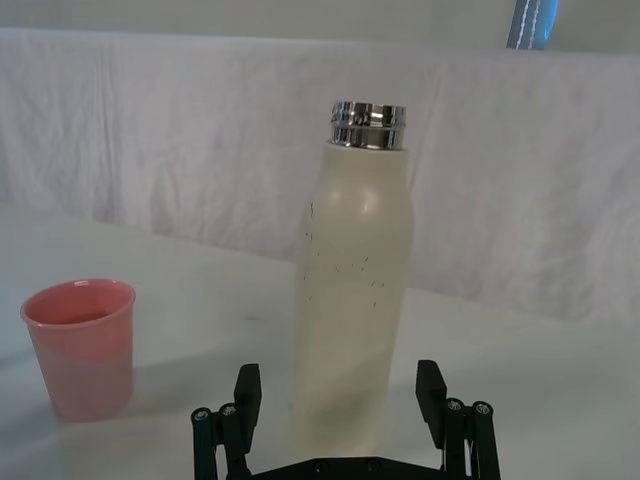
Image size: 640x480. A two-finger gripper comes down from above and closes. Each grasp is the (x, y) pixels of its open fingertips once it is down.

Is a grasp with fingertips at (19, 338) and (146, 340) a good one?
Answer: Yes

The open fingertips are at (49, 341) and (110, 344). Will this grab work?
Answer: No

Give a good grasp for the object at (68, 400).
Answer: [[8, 354], [152, 322]]

